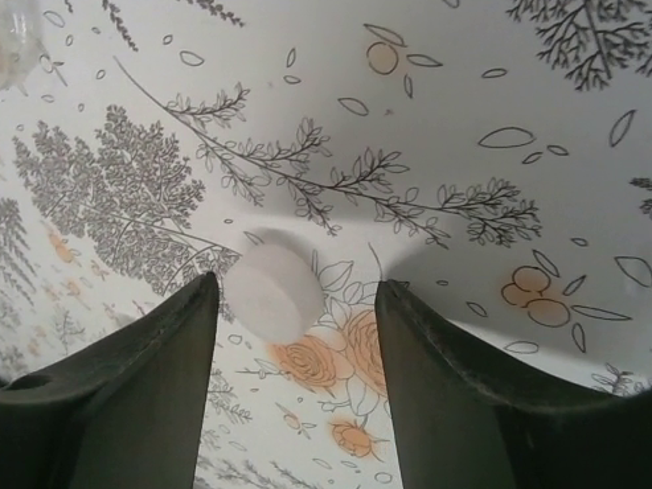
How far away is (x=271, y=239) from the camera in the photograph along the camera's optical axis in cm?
16.6

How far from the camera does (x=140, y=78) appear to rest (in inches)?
6.19

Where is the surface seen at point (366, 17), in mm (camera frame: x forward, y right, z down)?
(111, 9, -49)

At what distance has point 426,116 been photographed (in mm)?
117

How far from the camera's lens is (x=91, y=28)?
0.514ft

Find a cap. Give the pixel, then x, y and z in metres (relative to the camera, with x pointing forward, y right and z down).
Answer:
[271, 287], at (0.164, -0.017, 0.013)

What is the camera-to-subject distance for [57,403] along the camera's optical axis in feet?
0.182

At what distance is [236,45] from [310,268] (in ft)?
0.229

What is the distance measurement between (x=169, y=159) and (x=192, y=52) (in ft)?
0.137

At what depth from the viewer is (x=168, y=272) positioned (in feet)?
0.687

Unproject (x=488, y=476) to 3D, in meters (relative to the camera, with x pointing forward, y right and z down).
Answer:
(0.063, 0.019, 0.027)

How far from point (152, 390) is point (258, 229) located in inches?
3.38

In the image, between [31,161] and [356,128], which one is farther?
[31,161]

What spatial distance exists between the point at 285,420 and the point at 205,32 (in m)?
0.159

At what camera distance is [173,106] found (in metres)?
0.156

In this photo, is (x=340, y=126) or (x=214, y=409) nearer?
(x=340, y=126)

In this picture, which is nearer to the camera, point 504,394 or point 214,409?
point 504,394

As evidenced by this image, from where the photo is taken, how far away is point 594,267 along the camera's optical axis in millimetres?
116
